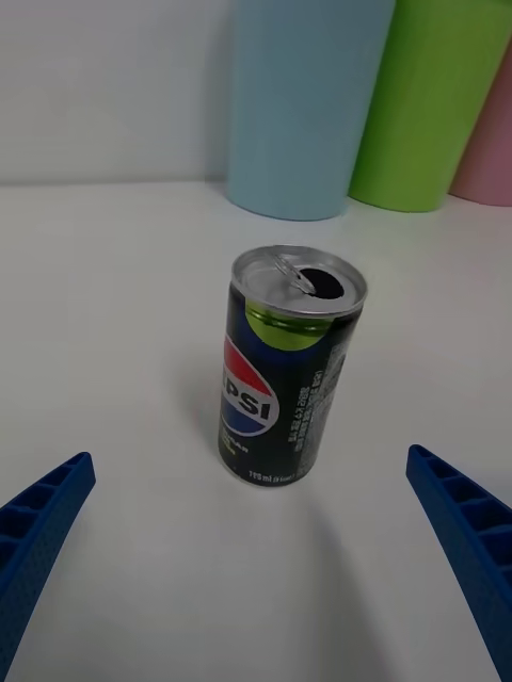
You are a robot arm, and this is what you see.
Check whether the distance from the camera to pixel 271,257 exceeds 2.7 inches. Answer yes or no.
Yes.
how far is it pixel 209,437 to pixel 329,239
I need it in inches. Reply in plain English.
11.6 inches or so.
what's the real distance pixel 425,45 to the can at 286,368
I need it in inches. Reply in plain English. It may not be in the frame, in which case answer "not visible".
I get 17.8 inches.
